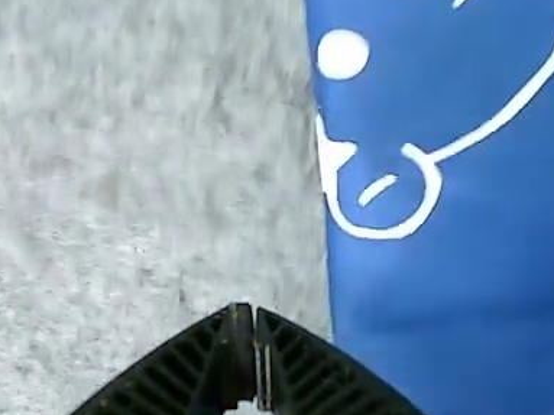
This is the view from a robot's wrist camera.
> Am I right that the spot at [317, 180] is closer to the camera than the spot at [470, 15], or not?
no
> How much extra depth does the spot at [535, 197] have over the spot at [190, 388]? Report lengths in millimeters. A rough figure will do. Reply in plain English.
Along the optical axis, the spot at [535, 197] lies beyond the spot at [190, 388] by 61 mm.
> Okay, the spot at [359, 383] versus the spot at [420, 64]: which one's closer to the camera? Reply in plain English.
Looking at the spot at [359, 383] and the spot at [420, 64], the camera sits closer to the spot at [359, 383].
